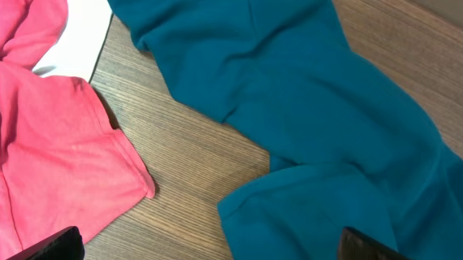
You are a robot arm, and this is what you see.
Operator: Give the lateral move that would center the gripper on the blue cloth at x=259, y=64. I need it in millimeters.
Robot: right 54 mm
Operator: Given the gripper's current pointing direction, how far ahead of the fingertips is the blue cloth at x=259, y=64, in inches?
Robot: approximately 9.3 in
